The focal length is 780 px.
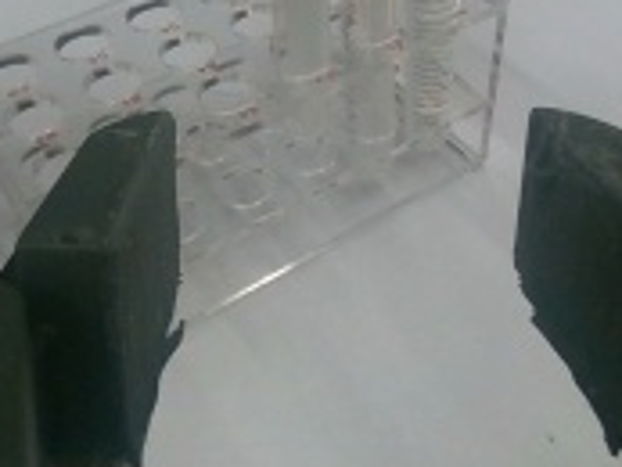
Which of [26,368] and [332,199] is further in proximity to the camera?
[332,199]

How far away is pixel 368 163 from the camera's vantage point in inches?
10.01

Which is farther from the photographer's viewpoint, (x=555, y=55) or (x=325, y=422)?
(x=555, y=55)

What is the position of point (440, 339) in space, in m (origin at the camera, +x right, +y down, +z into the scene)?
(0.039, 0.031, 0.239)

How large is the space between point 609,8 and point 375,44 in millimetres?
167

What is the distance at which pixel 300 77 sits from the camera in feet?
0.718

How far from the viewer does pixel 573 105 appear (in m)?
0.302

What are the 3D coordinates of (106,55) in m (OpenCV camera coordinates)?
(-0.062, -0.054, 0.231)

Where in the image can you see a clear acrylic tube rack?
(253, 134)

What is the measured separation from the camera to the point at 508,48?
327mm

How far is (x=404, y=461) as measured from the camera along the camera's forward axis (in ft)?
0.705

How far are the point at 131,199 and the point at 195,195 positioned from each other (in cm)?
13.7

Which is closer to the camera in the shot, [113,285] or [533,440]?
[113,285]

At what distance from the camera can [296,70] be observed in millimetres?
220

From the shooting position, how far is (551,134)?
0.093 metres

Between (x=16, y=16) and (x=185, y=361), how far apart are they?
21.9 cm

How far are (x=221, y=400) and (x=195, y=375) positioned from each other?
12 millimetres

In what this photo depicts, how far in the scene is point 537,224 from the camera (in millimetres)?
97
